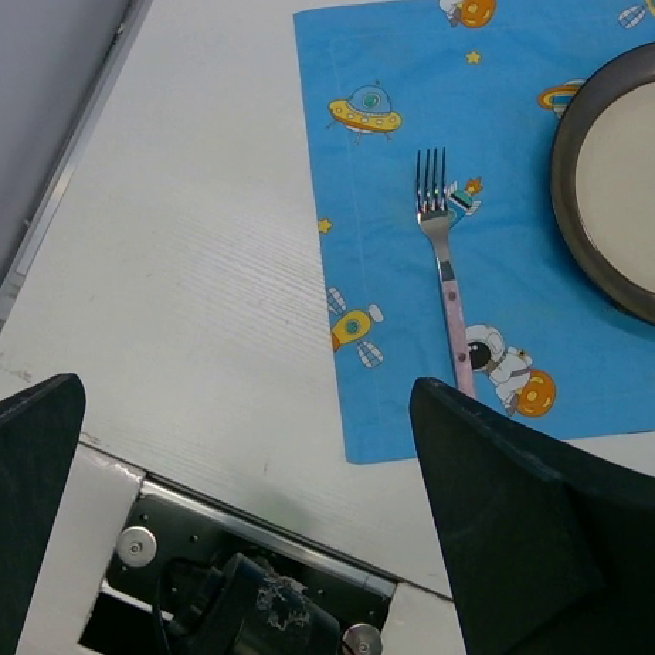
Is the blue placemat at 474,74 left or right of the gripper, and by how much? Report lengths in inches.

6.5 inches right

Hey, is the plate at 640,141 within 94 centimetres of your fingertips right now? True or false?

true

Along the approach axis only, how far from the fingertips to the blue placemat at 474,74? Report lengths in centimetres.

34.5 centimetres

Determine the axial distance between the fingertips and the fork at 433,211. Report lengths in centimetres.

25.4 centimetres

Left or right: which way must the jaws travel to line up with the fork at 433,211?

right

